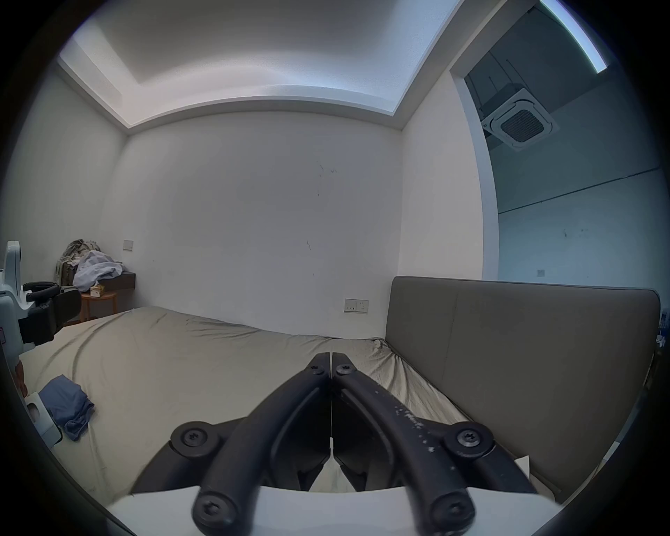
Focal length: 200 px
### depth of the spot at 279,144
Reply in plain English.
5 ft, roughly.

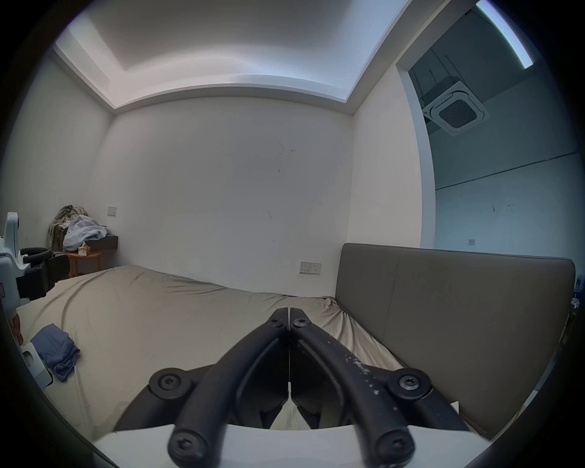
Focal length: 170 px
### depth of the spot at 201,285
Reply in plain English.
4 ft, roughly.

